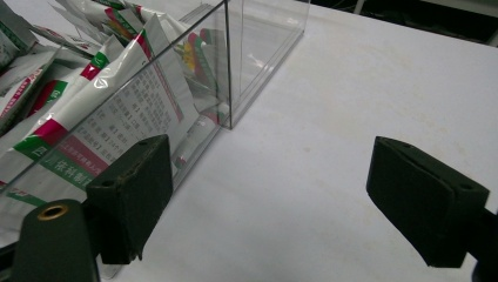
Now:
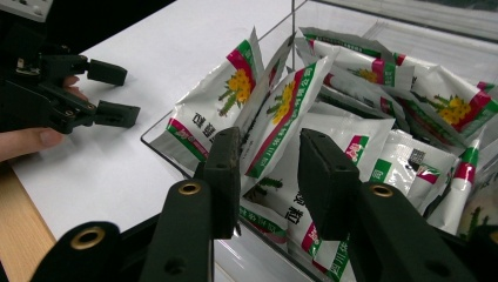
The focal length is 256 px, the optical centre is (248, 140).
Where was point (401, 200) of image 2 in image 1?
on the gripper
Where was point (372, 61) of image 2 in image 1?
[105, 9]
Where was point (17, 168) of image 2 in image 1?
out of view
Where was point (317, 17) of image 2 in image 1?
out of view
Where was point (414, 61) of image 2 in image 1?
[148, 11]
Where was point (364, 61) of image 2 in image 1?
[100, 10]
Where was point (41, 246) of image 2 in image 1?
out of view
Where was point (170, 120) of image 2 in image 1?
out of view
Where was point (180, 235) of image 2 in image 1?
on the gripper
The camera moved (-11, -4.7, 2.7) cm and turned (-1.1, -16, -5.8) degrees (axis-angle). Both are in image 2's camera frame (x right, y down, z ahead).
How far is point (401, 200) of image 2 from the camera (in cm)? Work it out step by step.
Same point in image 1: it moves with the camera, so can't triangulate
Depth by eye ≈ 6.4 cm
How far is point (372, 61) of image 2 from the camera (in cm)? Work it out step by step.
Same point in image 1: (105, 9)
Lens distortion: small
Corrected for the turn = (105, 9) rotated by (1.1, 16, 5.8) degrees = (199, 7)
Shift in x = 199 - 372 = -173 px
Pixels from centre = 199 - 248 = -49 px
Depth = (focal length * move right - pixels from centre * move ahead) / shift = (256 * (-11) - (-49) * 2.7) / (-173) = (-2816 - (-132.3)) / (-173) = -2683.7 / (-173) = 15.5 cm
